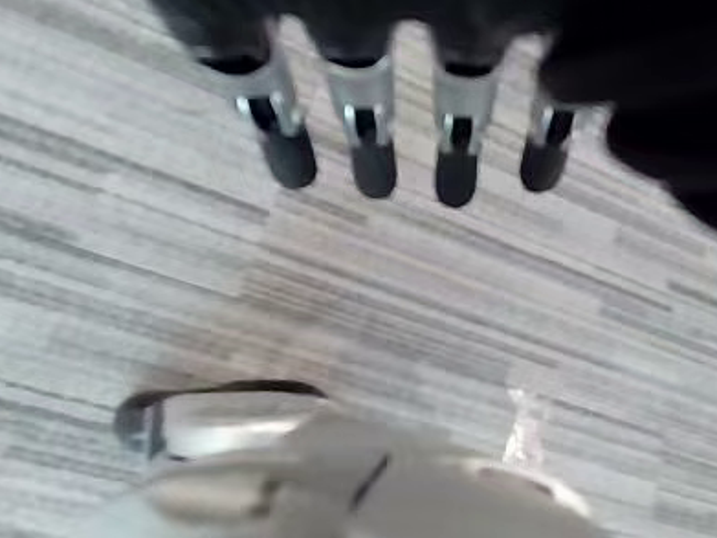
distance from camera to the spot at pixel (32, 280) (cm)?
54.8 cm
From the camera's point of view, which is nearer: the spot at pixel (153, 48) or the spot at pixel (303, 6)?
the spot at pixel (303, 6)
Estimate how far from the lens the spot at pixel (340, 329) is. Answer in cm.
58.6 cm
